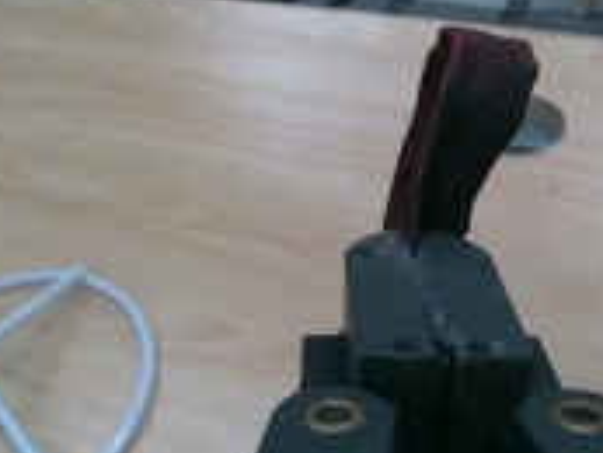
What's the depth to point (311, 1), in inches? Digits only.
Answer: 69.2
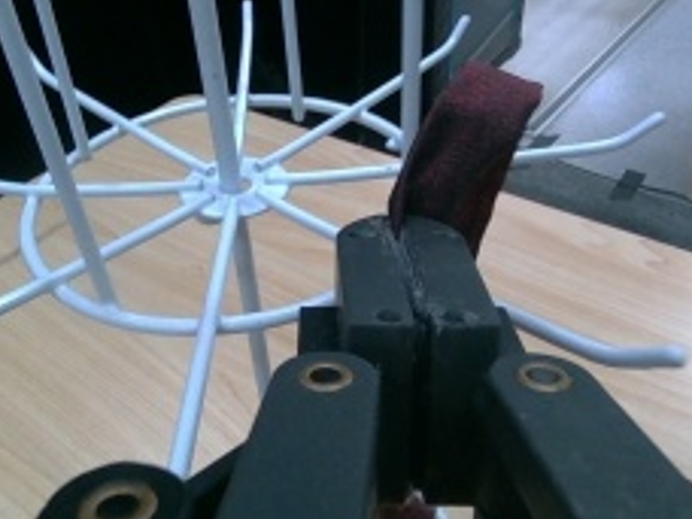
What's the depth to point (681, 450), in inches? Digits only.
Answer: 12.9
